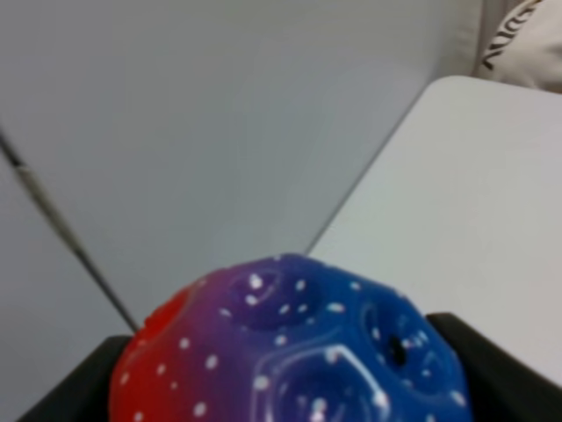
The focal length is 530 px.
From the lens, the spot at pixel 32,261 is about 22 centimeters away.
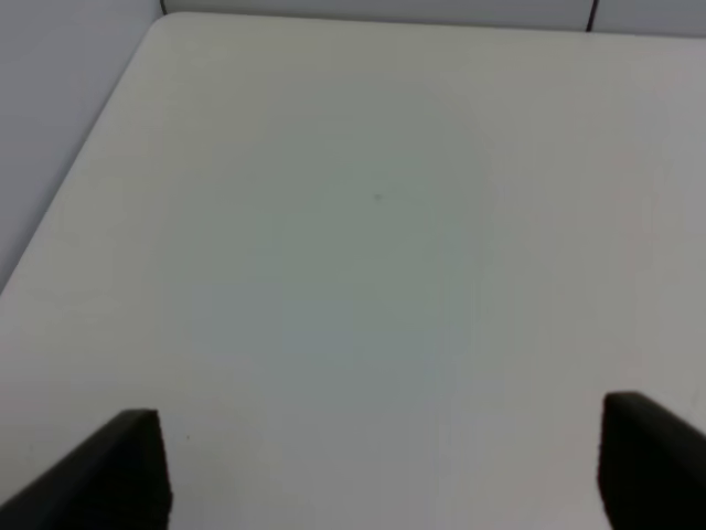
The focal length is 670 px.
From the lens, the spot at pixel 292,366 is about 37 centimeters away.
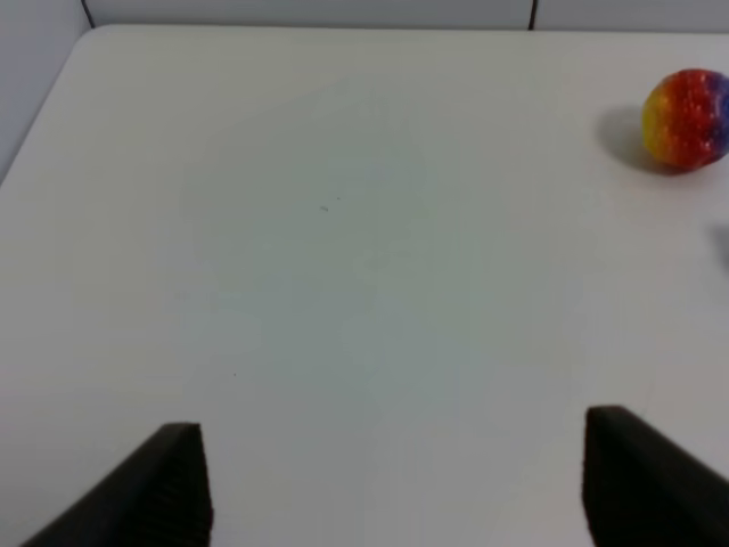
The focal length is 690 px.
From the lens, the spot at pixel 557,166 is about 48 centimeters away.
